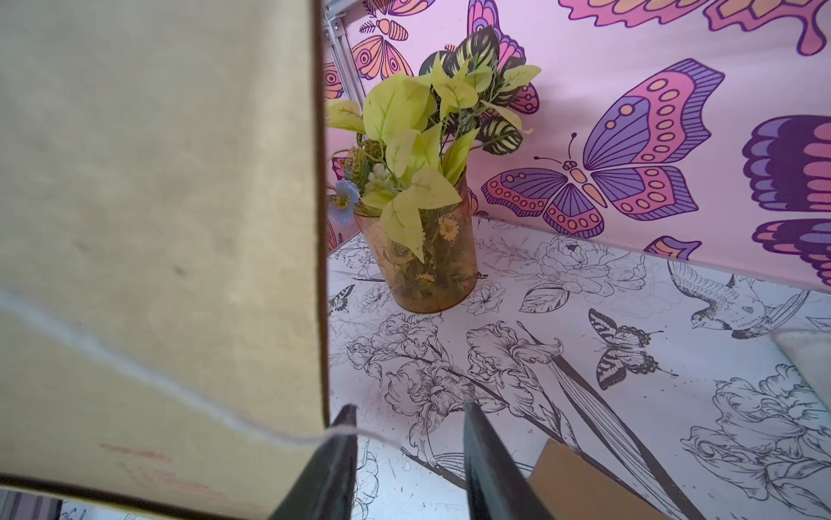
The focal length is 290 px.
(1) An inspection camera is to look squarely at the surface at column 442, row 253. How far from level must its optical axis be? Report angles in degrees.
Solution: 1
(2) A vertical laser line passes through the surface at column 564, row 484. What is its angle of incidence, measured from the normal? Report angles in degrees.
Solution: 1
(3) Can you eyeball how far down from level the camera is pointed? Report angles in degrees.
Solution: 35
